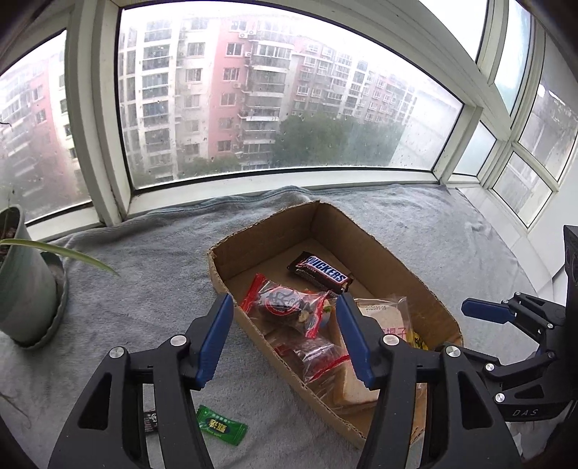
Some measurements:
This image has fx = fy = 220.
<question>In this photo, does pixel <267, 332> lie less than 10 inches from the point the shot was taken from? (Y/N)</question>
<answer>Y.</answer>
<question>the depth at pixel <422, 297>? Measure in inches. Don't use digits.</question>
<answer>Nine inches.</answer>
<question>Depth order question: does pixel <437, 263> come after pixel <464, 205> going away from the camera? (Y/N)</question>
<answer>N.</answer>
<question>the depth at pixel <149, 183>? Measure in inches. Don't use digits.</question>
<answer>Twelve inches.</answer>
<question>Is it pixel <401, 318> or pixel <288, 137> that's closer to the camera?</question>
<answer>Pixel <401, 318>.</answer>
